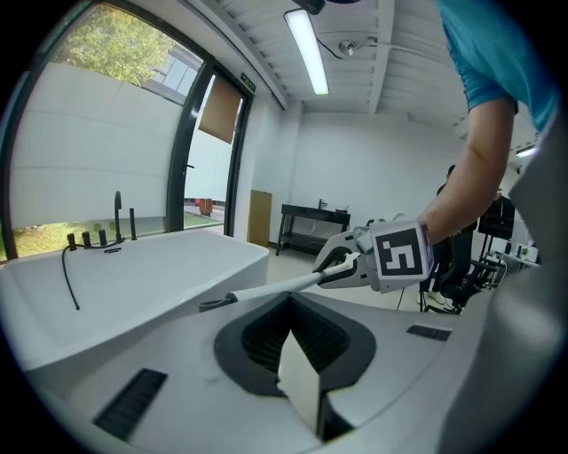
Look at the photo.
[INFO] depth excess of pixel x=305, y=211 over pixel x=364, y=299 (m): 0.70
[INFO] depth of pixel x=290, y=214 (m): 2.03
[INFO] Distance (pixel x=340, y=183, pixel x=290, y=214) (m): 1.02
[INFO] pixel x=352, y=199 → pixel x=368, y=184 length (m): 0.37
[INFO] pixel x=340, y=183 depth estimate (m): 2.15
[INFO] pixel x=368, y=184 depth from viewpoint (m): 1.97
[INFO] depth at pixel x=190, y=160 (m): 1.25
